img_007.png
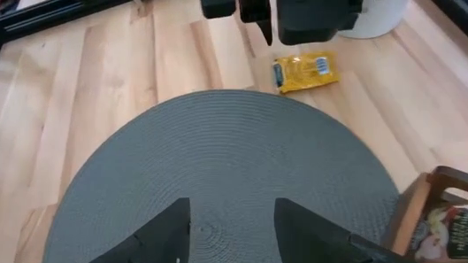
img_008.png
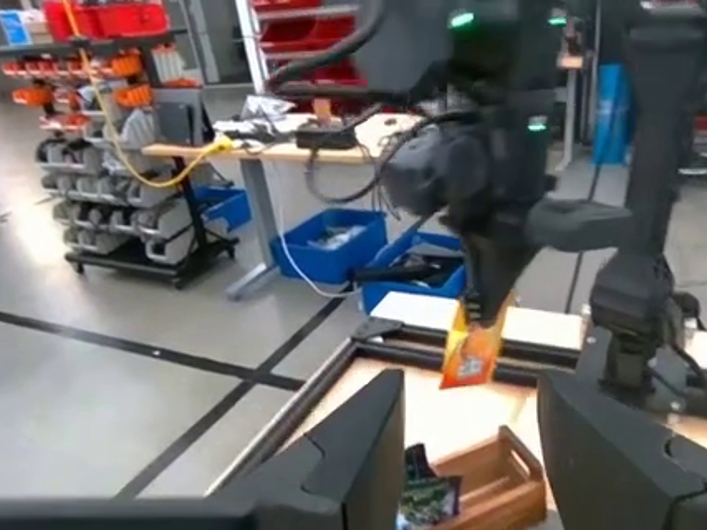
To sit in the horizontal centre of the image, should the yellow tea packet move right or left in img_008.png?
Left.
